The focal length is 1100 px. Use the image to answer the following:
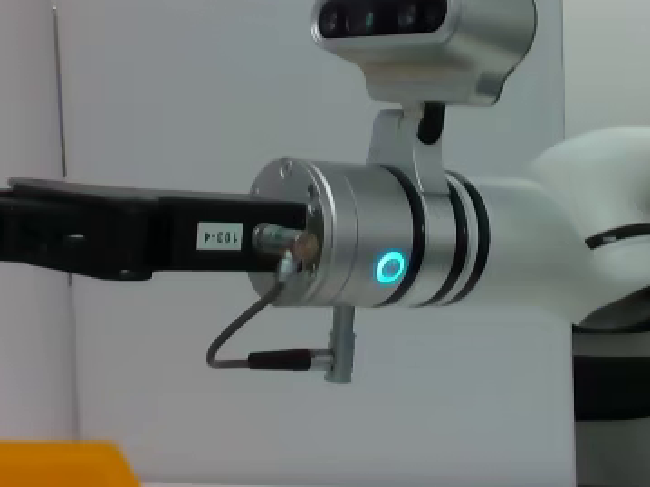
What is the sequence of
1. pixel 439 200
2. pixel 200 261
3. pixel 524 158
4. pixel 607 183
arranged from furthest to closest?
pixel 524 158, pixel 607 183, pixel 439 200, pixel 200 261

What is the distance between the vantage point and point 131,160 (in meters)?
0.879

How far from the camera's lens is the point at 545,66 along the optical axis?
777 mm

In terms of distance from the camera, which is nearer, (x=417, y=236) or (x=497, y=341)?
(x=417, y=236)

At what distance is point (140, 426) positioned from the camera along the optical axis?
901mm

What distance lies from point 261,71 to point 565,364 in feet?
1.038

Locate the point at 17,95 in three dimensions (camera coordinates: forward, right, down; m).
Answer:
(0.832, -0.228, -0.111)

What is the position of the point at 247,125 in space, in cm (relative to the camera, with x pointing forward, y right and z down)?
(84.9, -6.0, -9.1)

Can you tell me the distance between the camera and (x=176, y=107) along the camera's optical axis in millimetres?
864

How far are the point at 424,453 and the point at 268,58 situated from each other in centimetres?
32.2

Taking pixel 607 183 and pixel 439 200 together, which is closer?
pixel 439 200

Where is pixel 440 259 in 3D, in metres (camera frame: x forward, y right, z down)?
(0.501, 0.053, 0.008)

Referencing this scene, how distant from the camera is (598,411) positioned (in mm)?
2599

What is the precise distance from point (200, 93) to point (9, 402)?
0.883 ft

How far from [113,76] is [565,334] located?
402 millimetres

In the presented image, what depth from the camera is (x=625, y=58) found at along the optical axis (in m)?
2.504

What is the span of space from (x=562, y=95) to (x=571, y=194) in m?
0.212

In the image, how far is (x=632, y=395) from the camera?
8.449 feet

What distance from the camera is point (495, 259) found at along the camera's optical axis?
1.722ft

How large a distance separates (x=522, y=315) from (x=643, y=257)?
232 millimetres

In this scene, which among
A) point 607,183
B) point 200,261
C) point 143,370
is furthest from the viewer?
point 143,370

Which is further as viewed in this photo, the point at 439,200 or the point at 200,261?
the point at 439,200

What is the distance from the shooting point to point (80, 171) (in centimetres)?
89.1
